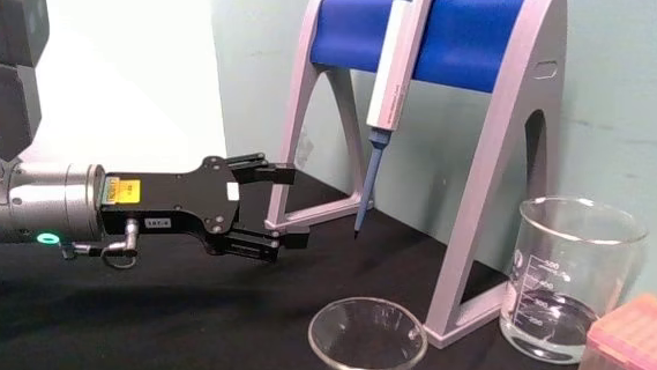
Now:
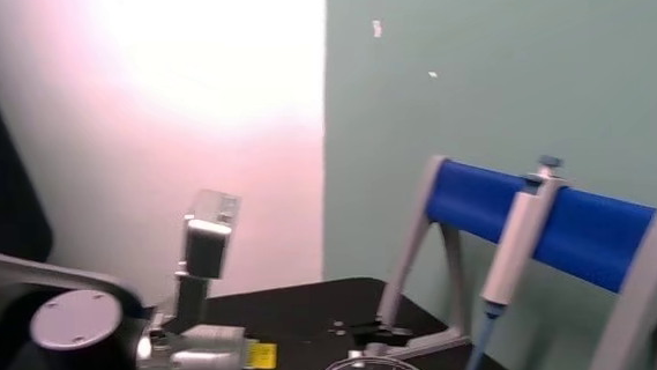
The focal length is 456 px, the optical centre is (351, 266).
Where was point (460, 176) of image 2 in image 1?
[340, 9]
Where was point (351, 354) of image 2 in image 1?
[229, 186]
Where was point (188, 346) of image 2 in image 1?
[30, 180]
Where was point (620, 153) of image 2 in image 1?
out of view
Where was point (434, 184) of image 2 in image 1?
[317, 24]
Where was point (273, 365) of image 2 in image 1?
[137, 200]
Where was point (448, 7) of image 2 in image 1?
out of view
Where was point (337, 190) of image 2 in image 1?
[231, 73]
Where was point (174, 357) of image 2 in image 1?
[14, 193]
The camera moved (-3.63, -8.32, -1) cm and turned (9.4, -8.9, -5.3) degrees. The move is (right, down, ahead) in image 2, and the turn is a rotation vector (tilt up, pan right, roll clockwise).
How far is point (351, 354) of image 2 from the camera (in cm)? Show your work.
Match in image 1: (229, 186)
Lens distortion: small
Without the rotation = (229, 186) rotated by (-9.4, 8.9, 5.3) degrees = (308, 256)
Disparity in y = 256 - 354 = -98 px
Pixels from centre = 256 - 266 = -10 px
Depth = (focal length * move down - pixels from centre * move ahead) / disparity = (456 * (-8.32) - (-10) * (-1)) / (-98) = (-3793.92 - 10) / (-98) = -3803.92 / (-98) = 38.8 cm
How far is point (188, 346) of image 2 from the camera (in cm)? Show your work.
Match in image 1: (30, 180)
Lens distortion: small
Without the rotation = (30, 180) rotated by (-9.4, 8.9, 5.3) degrees = (136, 237)
Disparity in y = 237 - 346 = -109 px
Pixels from centre = 237 - 266 = -29 px
Depth = (focal length * move down - pixels from centre * move ahead) / disparity = (456 * (-8.32) - (-29) * (-1)) / (-109) = (-3793.92 - 29) / (-109) = -3822.92 / (-109) = 35.1 cm
